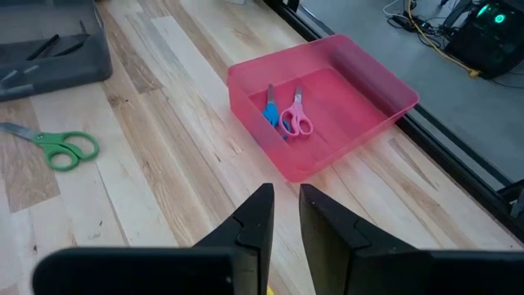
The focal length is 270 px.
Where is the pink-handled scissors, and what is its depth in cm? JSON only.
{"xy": [293, 114], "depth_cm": 42.4}
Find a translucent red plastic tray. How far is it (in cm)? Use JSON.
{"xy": [357, 98], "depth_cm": 49.1}
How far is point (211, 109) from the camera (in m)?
0.418
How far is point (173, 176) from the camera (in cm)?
34.2
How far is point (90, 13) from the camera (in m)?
0.438
